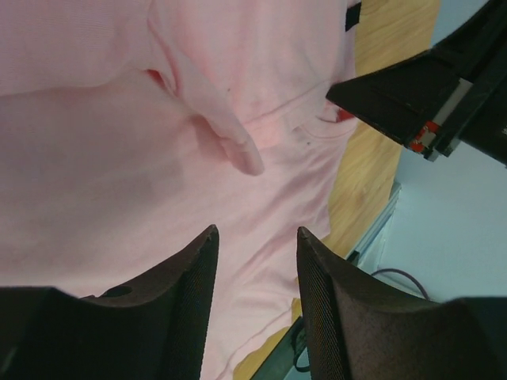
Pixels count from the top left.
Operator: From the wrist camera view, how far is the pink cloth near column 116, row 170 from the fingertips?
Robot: 7.0 cm
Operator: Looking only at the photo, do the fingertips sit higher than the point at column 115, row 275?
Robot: yes
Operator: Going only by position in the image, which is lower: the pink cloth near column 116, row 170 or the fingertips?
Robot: the fingertips
